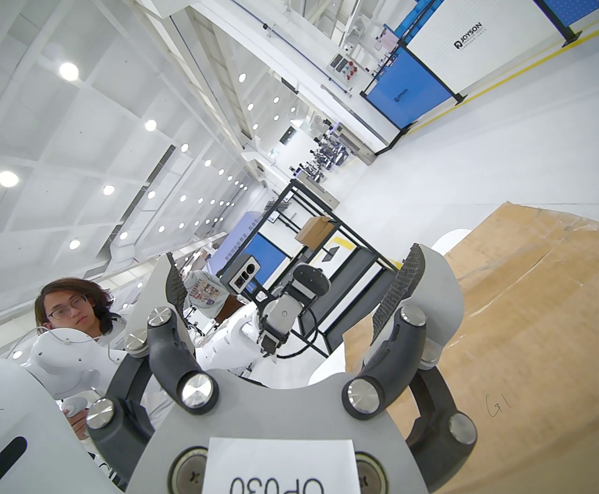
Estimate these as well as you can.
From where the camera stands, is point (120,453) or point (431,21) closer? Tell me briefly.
Should be point (120,453).

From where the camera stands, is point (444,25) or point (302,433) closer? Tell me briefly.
Should be point (302,433).

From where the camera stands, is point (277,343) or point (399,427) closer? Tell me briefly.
Should be point (399,427).

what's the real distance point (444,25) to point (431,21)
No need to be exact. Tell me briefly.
Roughly 0.15m in a straight line.

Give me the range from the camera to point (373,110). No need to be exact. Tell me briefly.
About 3.74m.

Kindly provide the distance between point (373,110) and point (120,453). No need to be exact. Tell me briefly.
That's roughly 4.57m.

